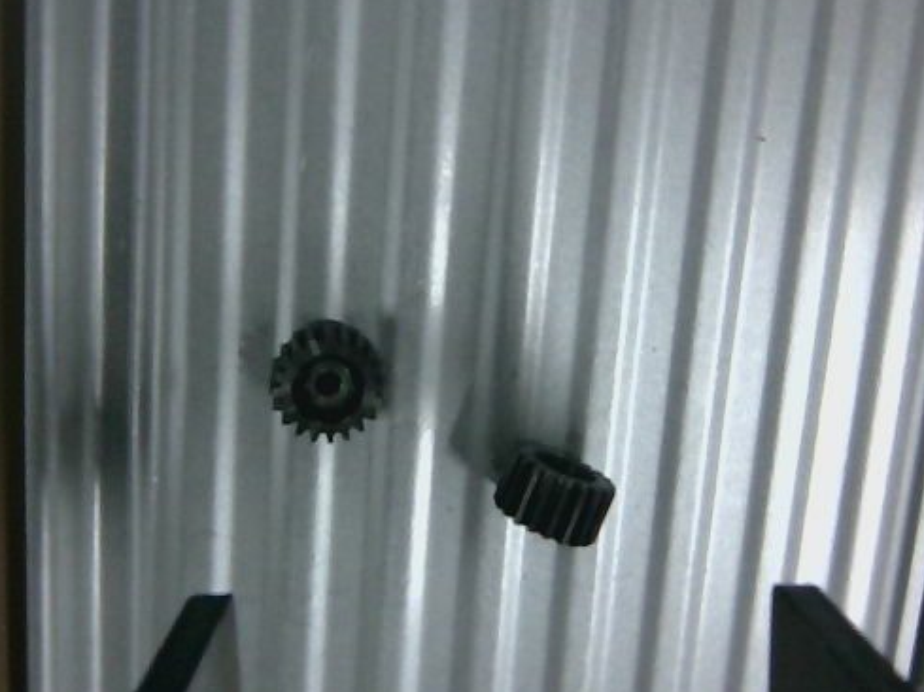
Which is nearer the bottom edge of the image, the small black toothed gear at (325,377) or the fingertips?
the fingertips
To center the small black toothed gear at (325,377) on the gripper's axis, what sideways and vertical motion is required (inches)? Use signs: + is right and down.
-1.3, -1.6
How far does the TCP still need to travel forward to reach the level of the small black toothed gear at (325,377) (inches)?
0.5
